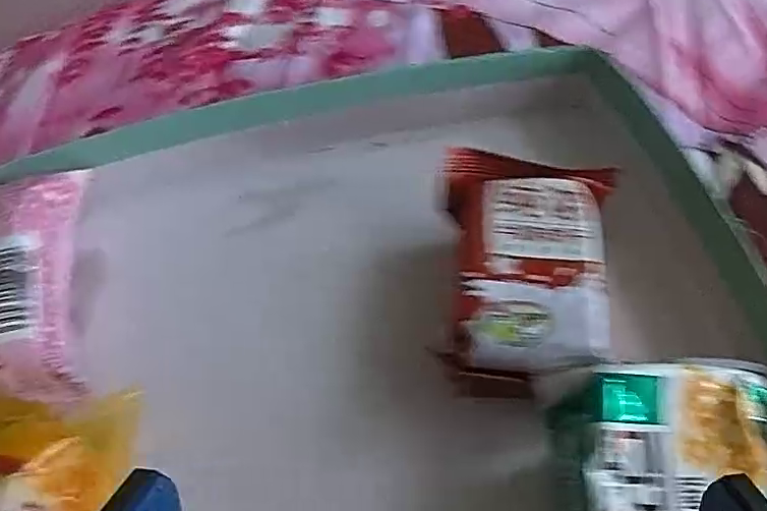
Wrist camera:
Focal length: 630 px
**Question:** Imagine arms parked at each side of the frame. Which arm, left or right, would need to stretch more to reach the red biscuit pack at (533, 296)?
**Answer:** Left

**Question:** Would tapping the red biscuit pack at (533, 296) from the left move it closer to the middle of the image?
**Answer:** No

